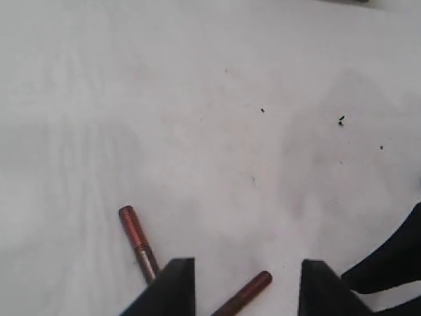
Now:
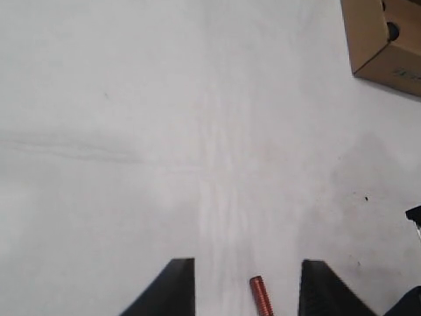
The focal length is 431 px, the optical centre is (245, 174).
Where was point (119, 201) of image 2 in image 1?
out of view
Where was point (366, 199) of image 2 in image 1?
[262, 111]
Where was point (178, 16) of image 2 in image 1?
out of view
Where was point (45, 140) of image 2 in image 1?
out of view
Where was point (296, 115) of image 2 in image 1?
[170, 29]
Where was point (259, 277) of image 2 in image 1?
[129, 207]
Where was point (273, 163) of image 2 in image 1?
[144, 83]
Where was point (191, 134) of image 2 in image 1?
[32, 60]
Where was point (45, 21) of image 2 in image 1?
out of view
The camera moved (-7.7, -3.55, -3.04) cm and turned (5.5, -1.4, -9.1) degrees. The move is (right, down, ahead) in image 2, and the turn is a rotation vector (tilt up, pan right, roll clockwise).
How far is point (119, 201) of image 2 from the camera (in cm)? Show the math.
Match in image 1: out of view, so can't triangulate
Estimated depth ≈ 27.1 cm
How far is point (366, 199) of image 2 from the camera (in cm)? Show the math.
Match in image 1: (262, 111)
Lens distortion: small
Without the rotation = (262, 111) rotated by (-5.5, 1.4, 9.1) degrees = (279, 157)
Disparity in x = 279 − 366 = -87 px
Pixels from centre = 279 − 245 = 34 px
Depth = (focal length × move right − pixels from centre × move ahead) ÷ disparity = (431 × (-7.7) − 34 × (-3.04)) ÷ (-87) = (-3318.7 − (-103.36)) ÷ (-87) = -3215.34 ÷ (-87) = 37.0 cm
